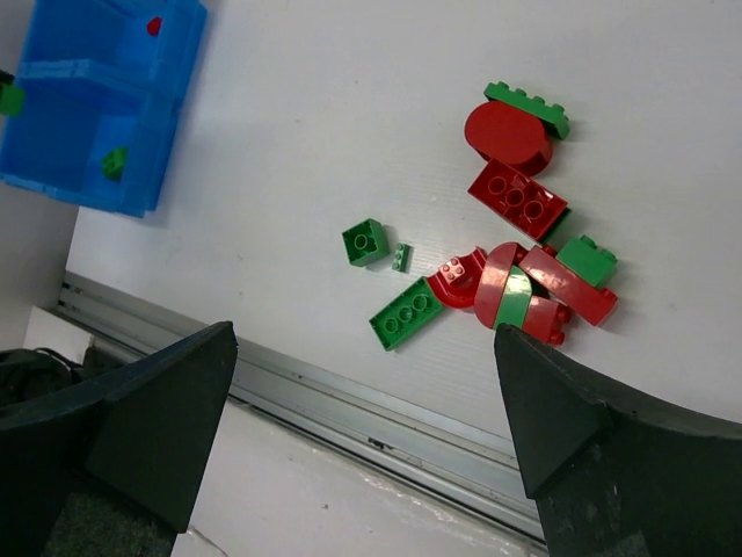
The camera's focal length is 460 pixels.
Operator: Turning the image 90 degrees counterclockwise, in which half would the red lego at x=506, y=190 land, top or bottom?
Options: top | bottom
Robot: top
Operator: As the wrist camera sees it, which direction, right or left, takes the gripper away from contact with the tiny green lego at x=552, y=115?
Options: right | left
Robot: left
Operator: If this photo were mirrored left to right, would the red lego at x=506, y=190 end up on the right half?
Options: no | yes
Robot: no
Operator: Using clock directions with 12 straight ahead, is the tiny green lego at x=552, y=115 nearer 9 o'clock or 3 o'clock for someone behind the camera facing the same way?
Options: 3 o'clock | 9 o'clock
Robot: 3 o'clock
